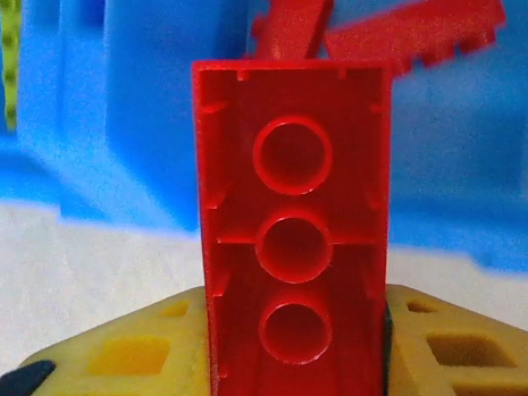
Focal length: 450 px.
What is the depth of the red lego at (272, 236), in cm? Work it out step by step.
Real size ≈ 3.0 cm
Opposite edges: (202, 236), (386, 236)
Size in the image = 386 − 202 = 184 px
Distance from the camera = focal length × real size / size in the image = 450 × 3.0 / 184 = 7.3 cm
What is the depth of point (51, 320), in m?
0.231
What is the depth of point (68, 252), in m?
0.227
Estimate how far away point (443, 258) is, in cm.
20.0
